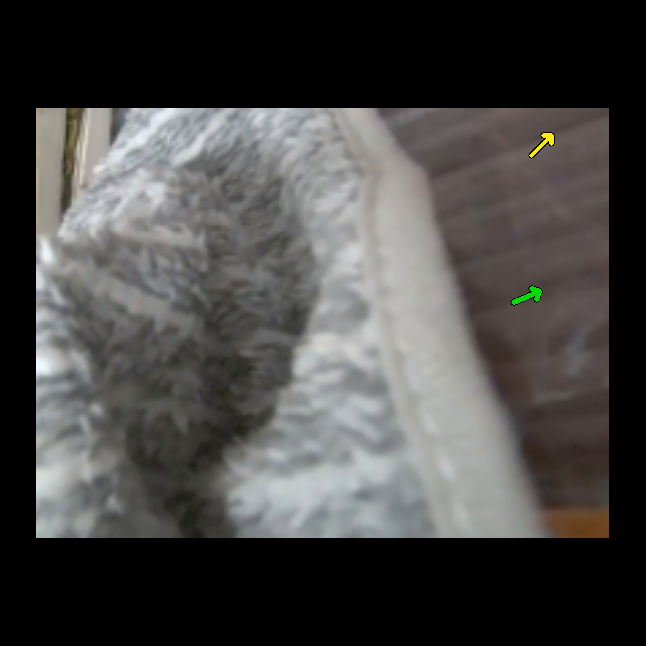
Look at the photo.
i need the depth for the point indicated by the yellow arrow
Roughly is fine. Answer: About 134 millimeters.
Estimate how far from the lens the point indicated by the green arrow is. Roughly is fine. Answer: About 125 millimeters.
